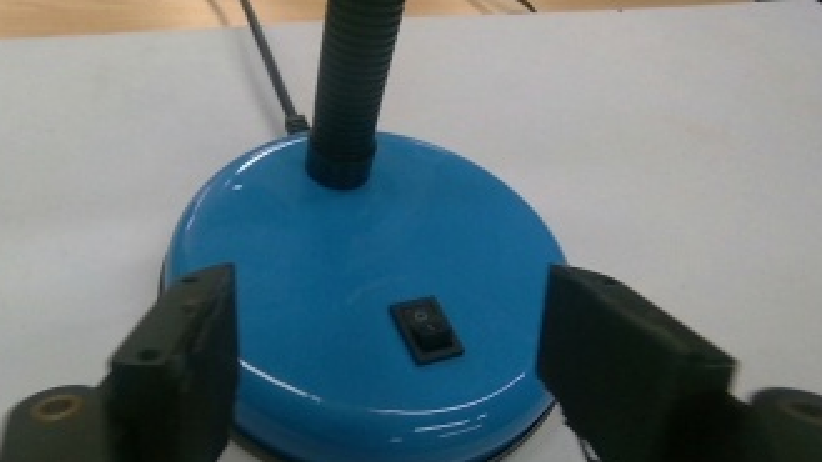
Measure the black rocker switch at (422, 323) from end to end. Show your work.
Physical span ~ 1.9 cm
Opposite edges: (410, 302), (442, 358)
Span in the image = sqrt((442 - 410)**2 + (358 - 302)**2) = 64 px
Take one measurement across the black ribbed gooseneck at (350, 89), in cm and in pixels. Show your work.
Physical span ~ 2.0 cm
Opposite edges: (318, 85), (380, 93)
Span in the image = sqrt((380 - 318)**2 + (93 - 85)**2) = 63 px
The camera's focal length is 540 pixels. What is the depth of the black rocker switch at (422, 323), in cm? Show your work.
Distance = focal length * physical span / span in the image = 540 * 1.9 / 64 = 16.0 cm
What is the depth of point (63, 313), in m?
0.176
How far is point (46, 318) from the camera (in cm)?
17.4
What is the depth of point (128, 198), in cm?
21.2
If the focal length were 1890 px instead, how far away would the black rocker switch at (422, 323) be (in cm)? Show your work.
Distance = focal length * physical span / span in the image = 1890 * 1.9 / 64 = 56.1 cm
